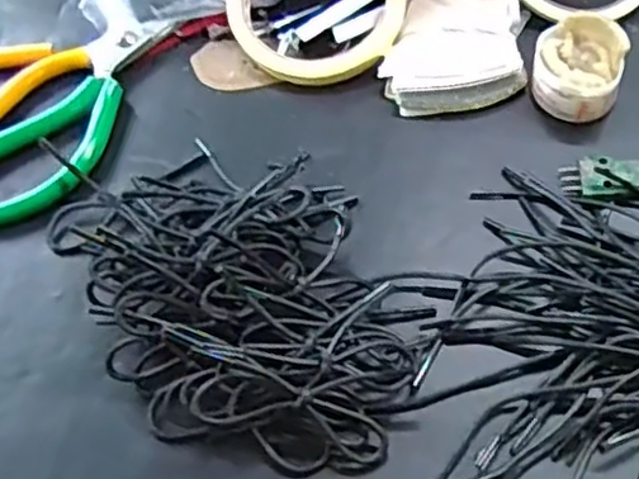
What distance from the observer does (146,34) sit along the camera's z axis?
0.453m

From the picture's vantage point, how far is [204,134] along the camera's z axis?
0.421m

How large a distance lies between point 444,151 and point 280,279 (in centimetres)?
11.5

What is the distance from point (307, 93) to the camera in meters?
0.430

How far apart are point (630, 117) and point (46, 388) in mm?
300

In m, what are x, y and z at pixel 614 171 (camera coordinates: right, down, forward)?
(0.139, -0.032, 0.368)

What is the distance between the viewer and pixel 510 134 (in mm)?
404

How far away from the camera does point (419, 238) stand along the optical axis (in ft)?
1.221

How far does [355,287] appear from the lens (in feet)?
1.183

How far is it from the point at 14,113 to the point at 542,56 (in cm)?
26.3

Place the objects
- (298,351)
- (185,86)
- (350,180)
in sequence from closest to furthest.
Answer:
1. (298,351)
2. (350,180)
3. (185,86)

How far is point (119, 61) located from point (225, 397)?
0.208 meters

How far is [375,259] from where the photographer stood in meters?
0.366

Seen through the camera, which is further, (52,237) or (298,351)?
(52,237)

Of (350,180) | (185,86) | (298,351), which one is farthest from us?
(185,86)

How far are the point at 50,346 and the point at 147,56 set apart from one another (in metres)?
0.168

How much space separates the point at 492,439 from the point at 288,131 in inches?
7.34

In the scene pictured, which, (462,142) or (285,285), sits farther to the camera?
(462,142)

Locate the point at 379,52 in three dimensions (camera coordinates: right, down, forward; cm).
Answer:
(3.2, -9.8, 42.4)

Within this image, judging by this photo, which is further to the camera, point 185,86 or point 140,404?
point 185,86

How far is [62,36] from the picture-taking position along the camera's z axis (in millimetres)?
476

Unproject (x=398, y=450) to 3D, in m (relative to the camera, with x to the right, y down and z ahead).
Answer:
(0.032, 0.082, 0.321)

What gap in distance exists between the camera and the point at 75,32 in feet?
1.567
